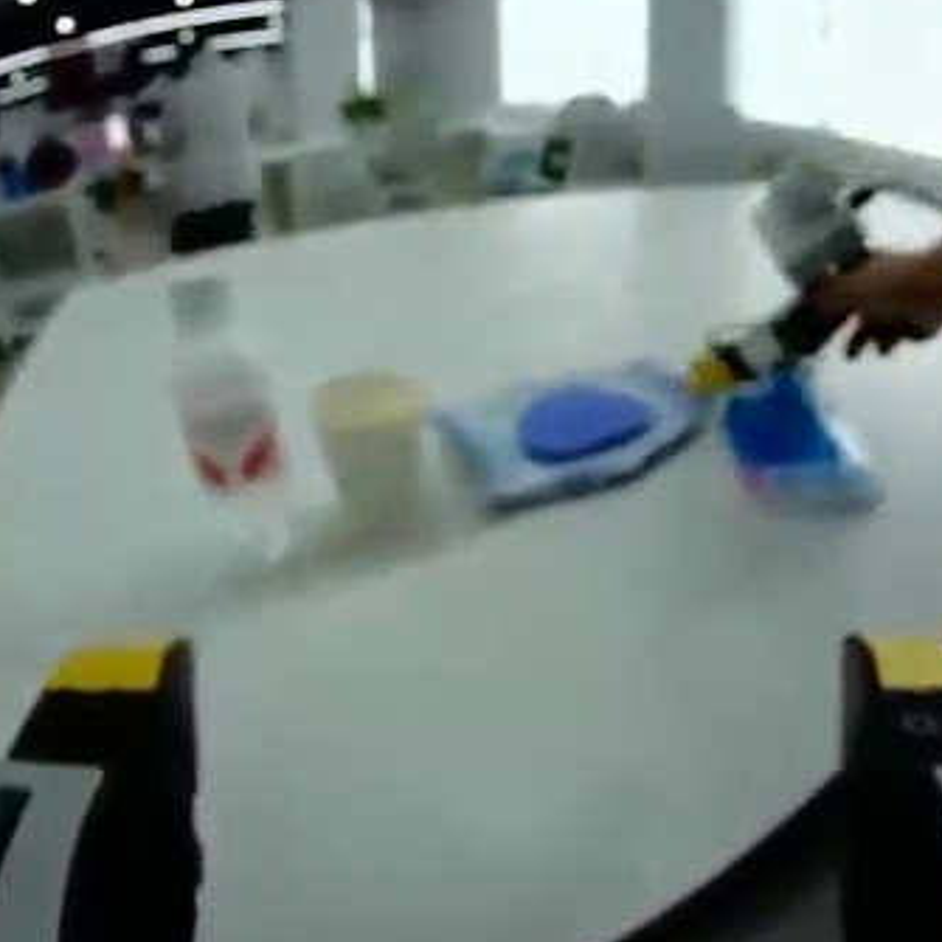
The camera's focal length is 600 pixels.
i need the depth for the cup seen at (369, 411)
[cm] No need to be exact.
About 34 centimetres
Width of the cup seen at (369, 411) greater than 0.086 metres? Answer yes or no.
No
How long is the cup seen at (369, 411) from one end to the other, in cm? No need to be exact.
About 10 centimetres
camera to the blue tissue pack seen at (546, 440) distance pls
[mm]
About 428 millimetres
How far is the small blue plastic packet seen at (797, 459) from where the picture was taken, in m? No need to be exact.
About 0.39 metres
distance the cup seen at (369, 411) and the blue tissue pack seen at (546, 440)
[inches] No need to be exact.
About 6 inches
